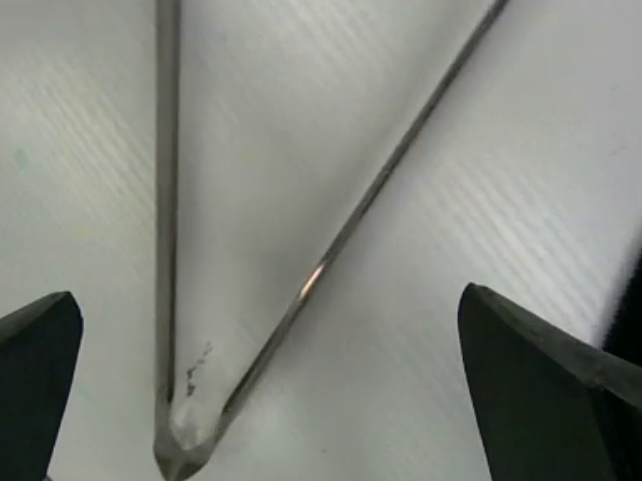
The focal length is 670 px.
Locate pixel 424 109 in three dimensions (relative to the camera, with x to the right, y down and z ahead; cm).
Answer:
(3.6, -4.6, 23.3)

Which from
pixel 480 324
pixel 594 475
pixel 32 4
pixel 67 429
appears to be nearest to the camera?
pixel 594 475

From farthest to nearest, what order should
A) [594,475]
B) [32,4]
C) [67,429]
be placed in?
1. [67,429]
2. [32,4]
3. [594,475]

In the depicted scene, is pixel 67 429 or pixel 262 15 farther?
pixel 67 429

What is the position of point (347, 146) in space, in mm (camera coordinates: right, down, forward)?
(9, -34, 236)

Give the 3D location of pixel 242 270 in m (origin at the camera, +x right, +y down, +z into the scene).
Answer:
(-0.029, 0.011, 0.243)

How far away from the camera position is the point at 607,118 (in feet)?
0.768

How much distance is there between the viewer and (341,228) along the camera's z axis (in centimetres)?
24.1

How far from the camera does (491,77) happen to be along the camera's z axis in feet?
0.762

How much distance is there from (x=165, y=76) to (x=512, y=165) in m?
0.127

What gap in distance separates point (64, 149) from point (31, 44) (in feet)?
0.129

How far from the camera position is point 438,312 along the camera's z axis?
24.5 centimetres

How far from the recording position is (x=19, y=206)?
0.787 feet

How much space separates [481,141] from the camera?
236mm

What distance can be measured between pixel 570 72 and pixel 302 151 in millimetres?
97

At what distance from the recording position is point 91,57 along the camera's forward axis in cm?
23.1

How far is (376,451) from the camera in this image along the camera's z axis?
25.4cm

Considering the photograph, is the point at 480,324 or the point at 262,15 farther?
the point at 262,15

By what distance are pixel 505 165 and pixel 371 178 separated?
0.156 feet

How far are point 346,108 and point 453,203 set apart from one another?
0.168 feet

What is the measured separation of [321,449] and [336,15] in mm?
160

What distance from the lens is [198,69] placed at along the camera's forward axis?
0.232 metres
